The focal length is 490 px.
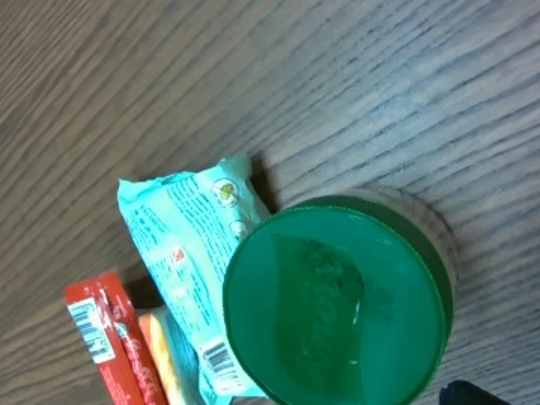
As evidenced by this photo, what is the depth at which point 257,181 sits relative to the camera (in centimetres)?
23.8

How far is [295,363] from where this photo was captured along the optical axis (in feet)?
0.478

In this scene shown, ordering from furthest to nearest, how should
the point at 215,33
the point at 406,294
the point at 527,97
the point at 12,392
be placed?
the point at 12,392
the point at 215,33
the point at 527,97
the point at 406,294

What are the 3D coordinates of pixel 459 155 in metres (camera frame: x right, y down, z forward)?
(0.074, -0.018, 0.206)

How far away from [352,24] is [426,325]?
13.6 cm

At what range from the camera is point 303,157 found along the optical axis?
229 mm

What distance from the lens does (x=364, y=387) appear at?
0.139 m

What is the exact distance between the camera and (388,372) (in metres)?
0.137

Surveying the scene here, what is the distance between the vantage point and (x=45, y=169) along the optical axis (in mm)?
289

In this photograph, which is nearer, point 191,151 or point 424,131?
point 424,131

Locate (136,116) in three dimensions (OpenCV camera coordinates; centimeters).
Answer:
(-7.3, -4.7, 26.1)

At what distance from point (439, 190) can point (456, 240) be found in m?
0.021

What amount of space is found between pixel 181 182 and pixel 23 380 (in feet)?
0.683

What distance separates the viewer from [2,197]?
1.004ft

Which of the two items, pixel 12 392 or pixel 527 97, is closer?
pixel 527 97

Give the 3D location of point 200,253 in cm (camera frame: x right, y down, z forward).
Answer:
(-3.3, 2.4, 22.3)

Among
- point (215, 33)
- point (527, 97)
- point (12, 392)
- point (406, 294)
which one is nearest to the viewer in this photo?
point (406, 294)

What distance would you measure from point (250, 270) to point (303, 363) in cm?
3.2

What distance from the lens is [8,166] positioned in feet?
0.990

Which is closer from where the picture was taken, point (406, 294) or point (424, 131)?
point (406, 294)

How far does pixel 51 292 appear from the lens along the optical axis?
0.971 ft

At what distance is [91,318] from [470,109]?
19.4 centimetres

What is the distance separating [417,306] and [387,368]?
19mm
